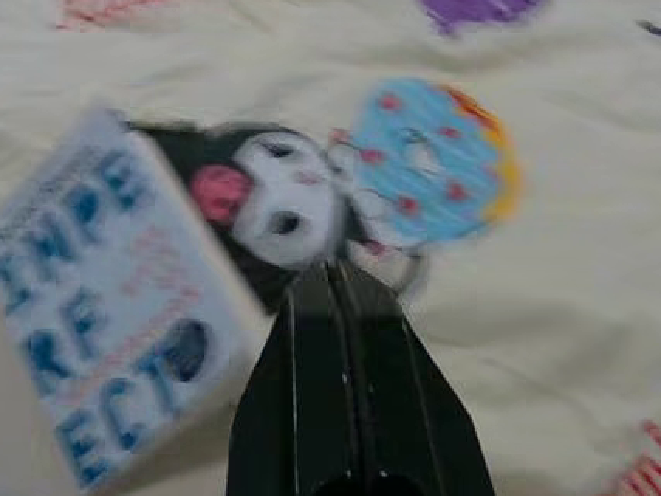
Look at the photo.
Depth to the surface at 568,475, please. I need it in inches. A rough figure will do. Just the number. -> 14
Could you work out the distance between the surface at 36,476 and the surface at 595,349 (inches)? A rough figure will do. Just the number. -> 13
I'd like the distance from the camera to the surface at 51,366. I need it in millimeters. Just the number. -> 389
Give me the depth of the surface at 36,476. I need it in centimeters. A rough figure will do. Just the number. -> 37
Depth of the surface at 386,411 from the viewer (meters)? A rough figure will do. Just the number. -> 0.08
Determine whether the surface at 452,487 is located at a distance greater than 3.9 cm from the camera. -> Yep
